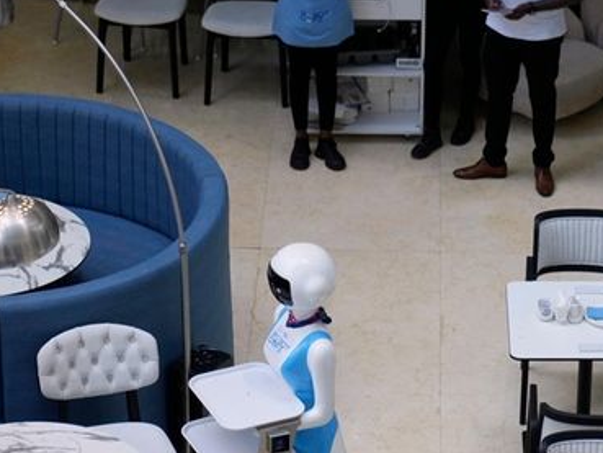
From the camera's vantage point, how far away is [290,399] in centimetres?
778

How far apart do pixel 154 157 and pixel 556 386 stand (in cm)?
227

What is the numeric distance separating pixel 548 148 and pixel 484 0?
35.5 inches

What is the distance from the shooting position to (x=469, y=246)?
432 inches

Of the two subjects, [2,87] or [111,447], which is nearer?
[111,447]

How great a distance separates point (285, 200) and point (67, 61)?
7.83 feet

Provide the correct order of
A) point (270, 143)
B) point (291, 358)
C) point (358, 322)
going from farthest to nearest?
point (270, 143)
point (358, 322)
point (291, 358)

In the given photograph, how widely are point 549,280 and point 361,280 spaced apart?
1.16 m

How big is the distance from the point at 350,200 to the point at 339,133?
782 millimetres

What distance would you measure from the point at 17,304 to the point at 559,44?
12.6ft

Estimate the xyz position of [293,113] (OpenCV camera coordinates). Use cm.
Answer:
(-5, -65, 1177)

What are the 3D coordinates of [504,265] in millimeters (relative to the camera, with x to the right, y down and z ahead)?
(1071, 207, 10785)

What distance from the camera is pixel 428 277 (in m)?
10.7

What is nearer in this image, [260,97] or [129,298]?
[129,298]

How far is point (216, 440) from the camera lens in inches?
314

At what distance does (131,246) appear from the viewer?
33.5 feet

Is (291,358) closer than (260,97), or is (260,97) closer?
(291,358)

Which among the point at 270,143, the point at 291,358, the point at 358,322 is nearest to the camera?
the point at 291,358

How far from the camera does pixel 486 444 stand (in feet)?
30.7

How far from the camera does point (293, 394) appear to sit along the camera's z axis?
7.82m

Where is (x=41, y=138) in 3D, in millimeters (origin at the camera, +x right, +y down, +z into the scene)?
(-1328, -451, 10443)

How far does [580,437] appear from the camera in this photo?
8.09m

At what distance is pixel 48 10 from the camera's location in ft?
45.4
